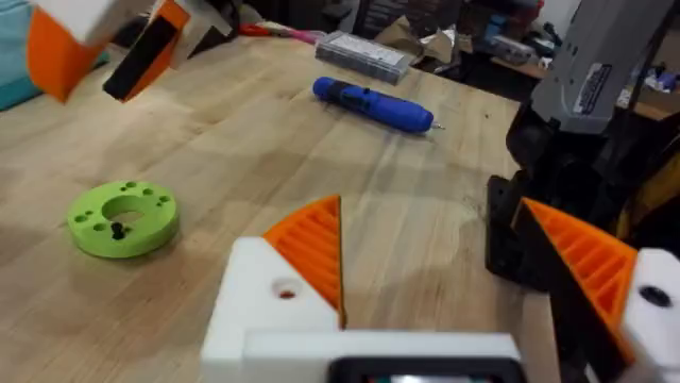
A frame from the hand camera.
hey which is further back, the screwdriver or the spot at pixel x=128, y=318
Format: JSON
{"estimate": "screwdriver"}

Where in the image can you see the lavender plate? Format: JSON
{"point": null}

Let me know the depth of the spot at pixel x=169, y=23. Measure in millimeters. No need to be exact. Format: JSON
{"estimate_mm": 269}

